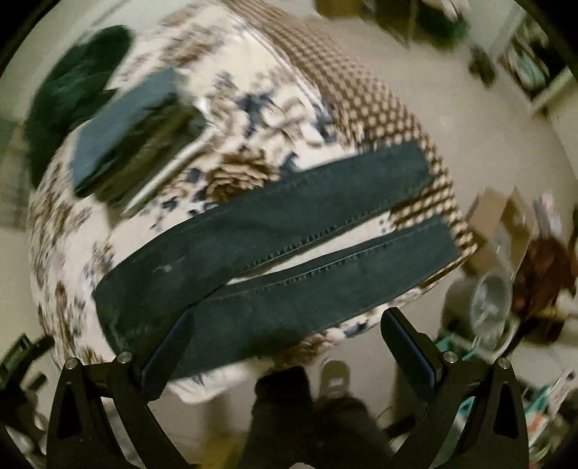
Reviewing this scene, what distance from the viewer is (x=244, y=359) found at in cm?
40.0

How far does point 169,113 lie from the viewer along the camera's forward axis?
294 mm

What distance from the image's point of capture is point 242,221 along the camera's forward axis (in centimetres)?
42.4

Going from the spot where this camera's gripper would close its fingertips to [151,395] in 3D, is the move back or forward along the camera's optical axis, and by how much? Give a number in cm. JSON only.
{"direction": "back", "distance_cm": 6.1}

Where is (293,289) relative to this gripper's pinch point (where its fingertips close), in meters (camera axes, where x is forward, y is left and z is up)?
(0.278, -0.010, -0.051)

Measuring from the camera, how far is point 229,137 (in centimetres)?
43.0

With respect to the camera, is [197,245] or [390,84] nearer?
[197,245]

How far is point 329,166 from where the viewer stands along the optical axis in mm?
416

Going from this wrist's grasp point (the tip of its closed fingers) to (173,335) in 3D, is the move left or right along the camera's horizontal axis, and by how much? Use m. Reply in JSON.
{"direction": "left", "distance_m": 0.063}

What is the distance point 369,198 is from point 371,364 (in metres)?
0.730

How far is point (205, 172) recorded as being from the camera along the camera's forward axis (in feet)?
1.449

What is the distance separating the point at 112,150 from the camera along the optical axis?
26.7 centimetres

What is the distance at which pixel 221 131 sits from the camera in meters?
0.436

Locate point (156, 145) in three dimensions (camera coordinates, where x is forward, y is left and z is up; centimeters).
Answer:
(32.7, 23.7, 17.6)

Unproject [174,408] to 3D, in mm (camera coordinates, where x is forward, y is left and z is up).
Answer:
(830, 596, -878)

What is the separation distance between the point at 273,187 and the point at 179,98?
246 millimetres

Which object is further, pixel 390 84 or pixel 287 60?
pixel 390 84

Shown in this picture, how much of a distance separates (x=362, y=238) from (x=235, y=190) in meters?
0.264

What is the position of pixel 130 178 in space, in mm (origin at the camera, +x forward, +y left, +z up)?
(341, 301, 124)

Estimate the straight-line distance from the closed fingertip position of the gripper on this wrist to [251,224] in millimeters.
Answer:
309

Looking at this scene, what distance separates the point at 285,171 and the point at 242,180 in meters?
0.088

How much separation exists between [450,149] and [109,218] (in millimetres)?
1339

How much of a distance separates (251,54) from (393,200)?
581mm

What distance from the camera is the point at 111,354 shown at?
417 millimetres
